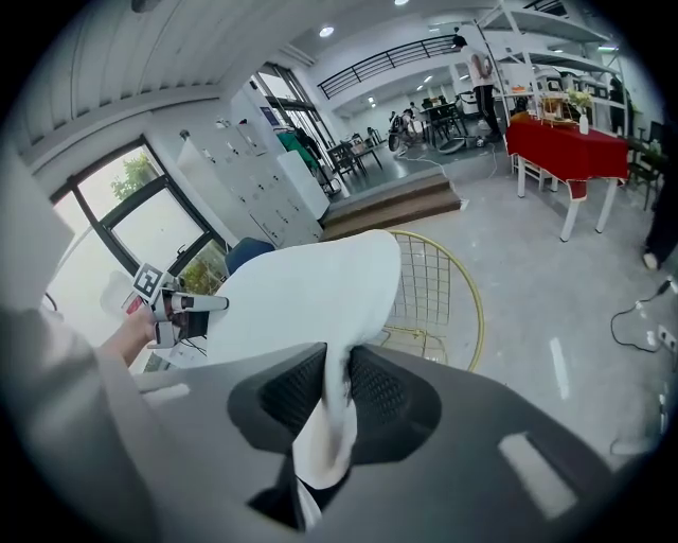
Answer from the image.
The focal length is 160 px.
Measured in 3D, the distance from the point at (x=440, y=196) to the point at (x=456, y=140) is 1.37 metres.
From where the picture was taken, the point at (x=270, y=165) is about 1.60 metres away.
In the depth comparison of the point at (x=447, y=297) and the point at (x=444, y=144), the closer one is the point at (x=447, y=297).
